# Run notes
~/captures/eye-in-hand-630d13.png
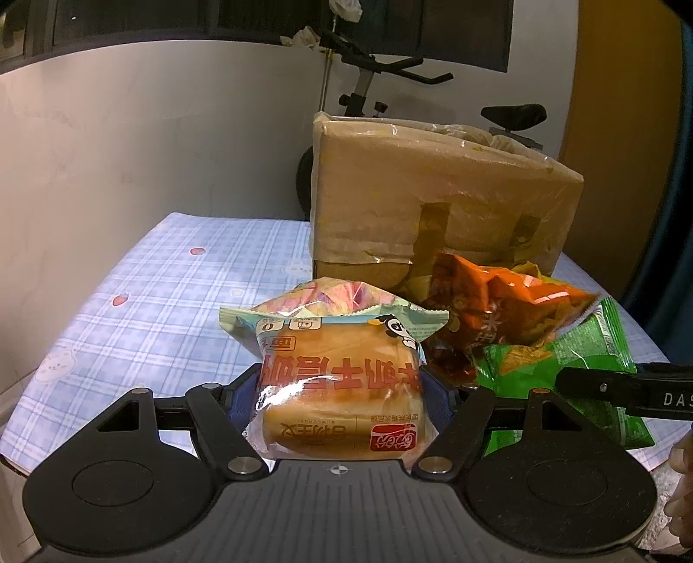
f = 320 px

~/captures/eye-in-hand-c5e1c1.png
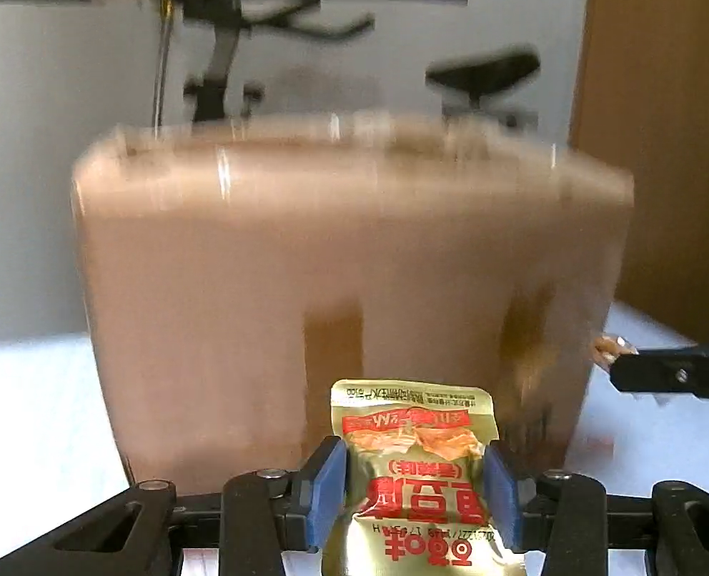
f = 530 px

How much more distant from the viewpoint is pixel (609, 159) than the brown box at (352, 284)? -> About 466 mm.
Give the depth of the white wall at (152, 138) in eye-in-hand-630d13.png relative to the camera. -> About 920 mm.
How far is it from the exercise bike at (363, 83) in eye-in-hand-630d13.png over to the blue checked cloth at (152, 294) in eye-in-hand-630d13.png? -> About 1187 mm.
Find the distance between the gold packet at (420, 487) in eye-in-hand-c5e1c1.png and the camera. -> About 135 mm.
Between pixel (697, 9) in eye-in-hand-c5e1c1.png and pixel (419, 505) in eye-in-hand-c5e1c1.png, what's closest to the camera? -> Pixel (419, 505) in eye-in-hand-c5e1c1.png.
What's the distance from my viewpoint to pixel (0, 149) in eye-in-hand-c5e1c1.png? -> About 1029 mm.
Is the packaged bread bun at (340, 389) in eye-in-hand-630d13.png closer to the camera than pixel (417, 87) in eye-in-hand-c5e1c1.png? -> Yes.
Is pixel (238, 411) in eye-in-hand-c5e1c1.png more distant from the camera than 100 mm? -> Yes.
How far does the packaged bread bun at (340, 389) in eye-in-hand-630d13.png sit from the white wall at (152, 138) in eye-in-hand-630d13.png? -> About 1209 mm.
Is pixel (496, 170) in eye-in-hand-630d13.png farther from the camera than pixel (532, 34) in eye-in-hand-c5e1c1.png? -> No.
